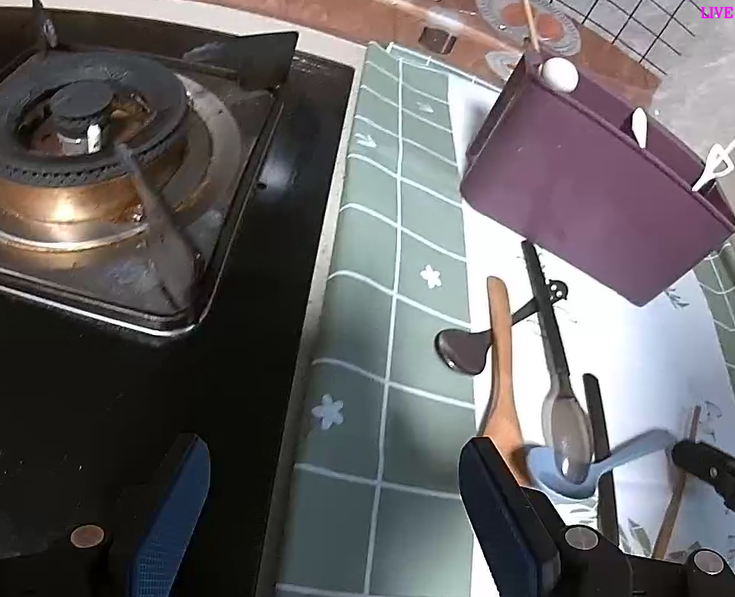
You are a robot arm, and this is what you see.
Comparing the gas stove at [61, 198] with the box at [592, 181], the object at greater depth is the box.
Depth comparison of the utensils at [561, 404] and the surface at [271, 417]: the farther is the utensils at [561, 404].
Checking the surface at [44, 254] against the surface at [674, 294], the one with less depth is the surface at [44, 254].
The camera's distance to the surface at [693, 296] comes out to 15 inches.
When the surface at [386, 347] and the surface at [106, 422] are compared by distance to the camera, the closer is the surface at [106, 422].
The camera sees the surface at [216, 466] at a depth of 6 inches.
